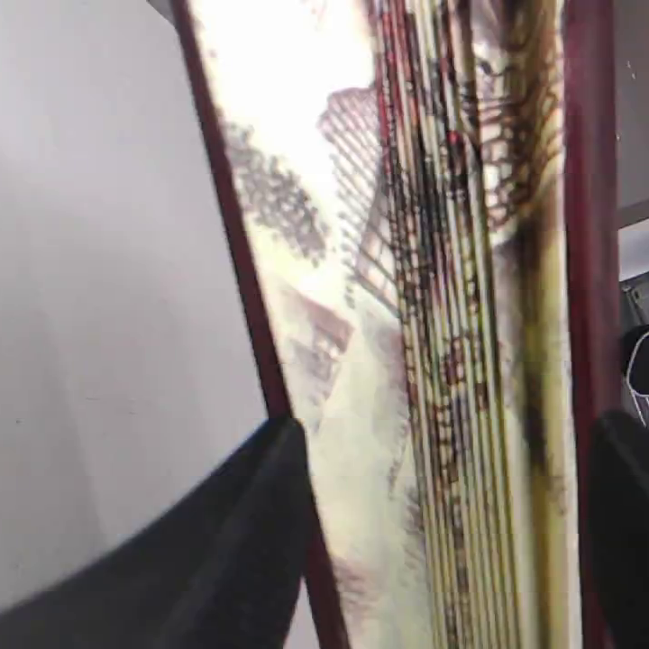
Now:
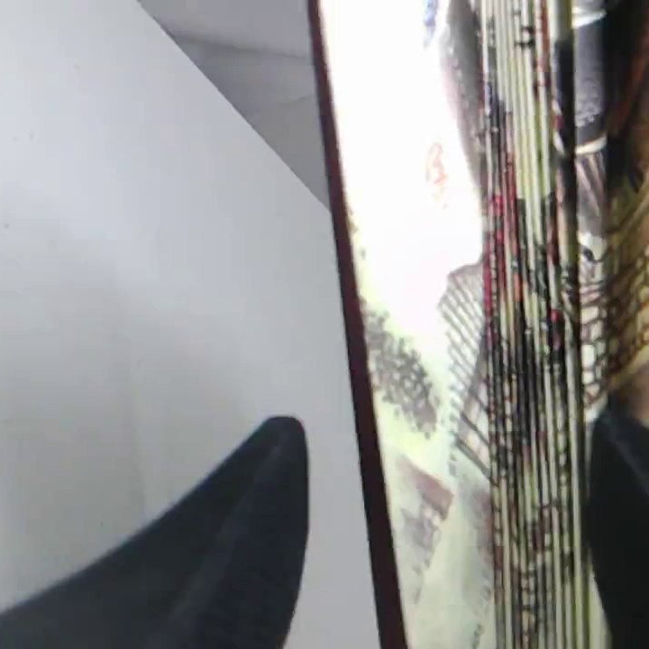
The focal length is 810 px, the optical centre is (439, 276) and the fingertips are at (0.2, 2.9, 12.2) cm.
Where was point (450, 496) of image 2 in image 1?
[350, 329]
